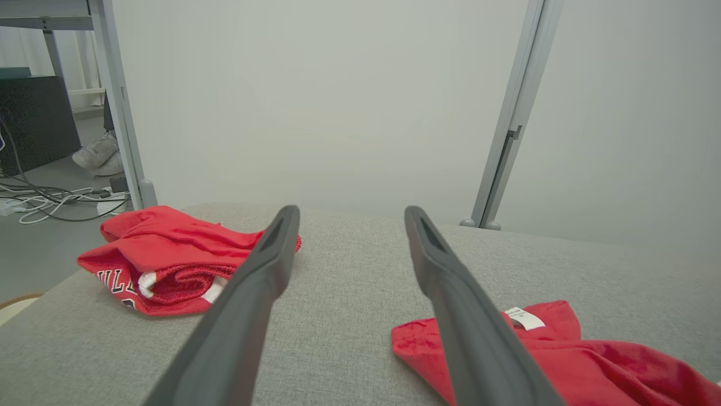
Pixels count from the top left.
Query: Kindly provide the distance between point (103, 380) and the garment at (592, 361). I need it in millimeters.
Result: 361
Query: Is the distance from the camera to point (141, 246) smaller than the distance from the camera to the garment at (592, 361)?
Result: No.
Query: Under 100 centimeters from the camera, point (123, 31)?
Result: Yes.
